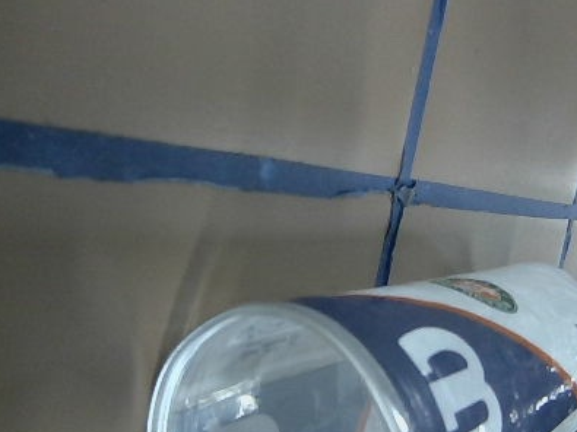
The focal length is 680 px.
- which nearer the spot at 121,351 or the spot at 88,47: the spot at 88,47
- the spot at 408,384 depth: 15.6 cm
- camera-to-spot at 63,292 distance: 14.9 cm
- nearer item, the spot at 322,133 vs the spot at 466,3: the spot at 322,133
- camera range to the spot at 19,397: 14.6 cm
